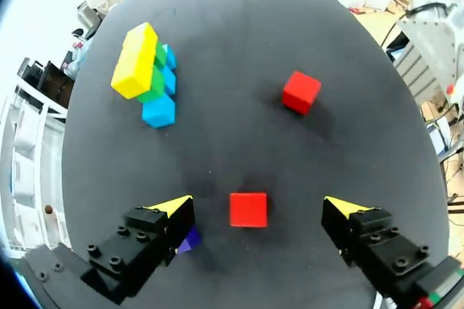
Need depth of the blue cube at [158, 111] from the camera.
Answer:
18.0 cm
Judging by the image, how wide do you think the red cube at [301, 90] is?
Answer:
3.2 cm
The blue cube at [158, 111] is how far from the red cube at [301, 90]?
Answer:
15.8 cm
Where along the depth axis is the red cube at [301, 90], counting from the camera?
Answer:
17.2 cm
